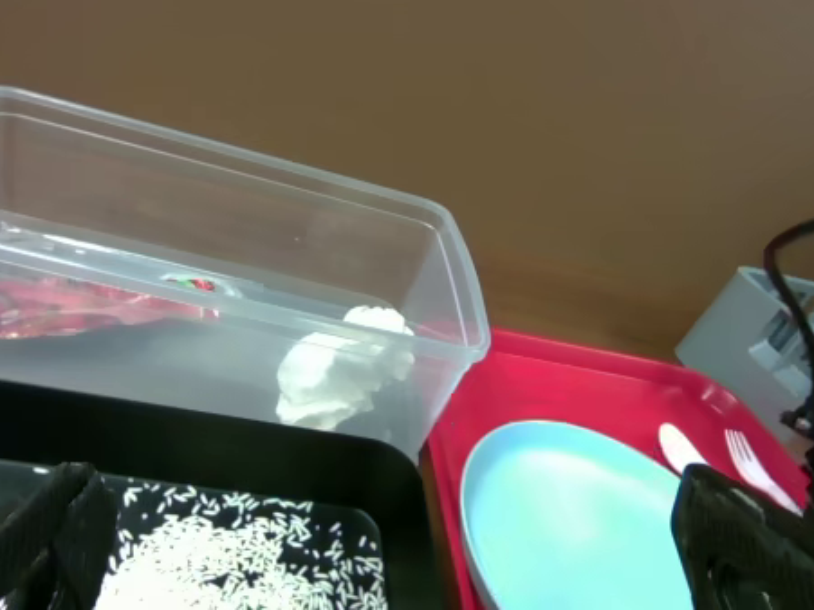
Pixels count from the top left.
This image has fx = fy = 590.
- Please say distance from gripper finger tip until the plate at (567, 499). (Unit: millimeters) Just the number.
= 294
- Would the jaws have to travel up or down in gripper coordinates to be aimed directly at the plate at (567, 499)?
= down
